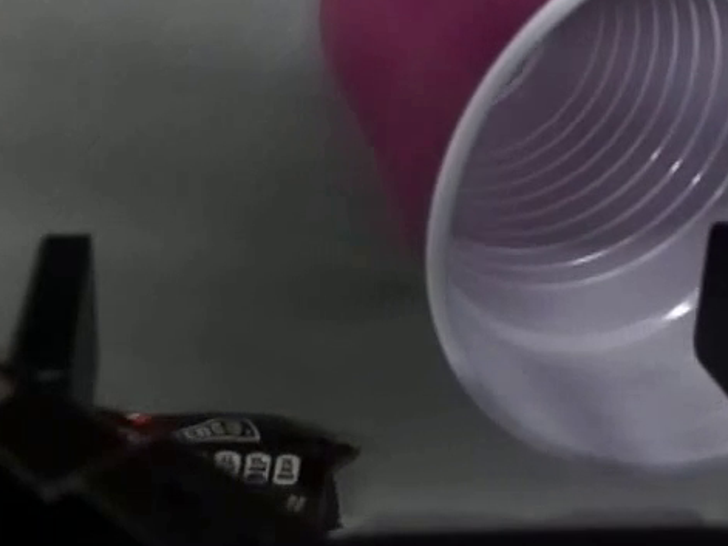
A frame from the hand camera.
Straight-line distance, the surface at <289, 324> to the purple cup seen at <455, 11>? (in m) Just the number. 0.144
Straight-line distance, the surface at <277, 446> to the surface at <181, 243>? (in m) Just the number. 0.059
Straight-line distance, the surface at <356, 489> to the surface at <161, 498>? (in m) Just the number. 0.253
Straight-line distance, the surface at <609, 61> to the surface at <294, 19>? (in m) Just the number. 0.072
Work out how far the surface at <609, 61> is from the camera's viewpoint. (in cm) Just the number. 25.6
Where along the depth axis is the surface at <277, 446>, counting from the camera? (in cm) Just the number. 30.0
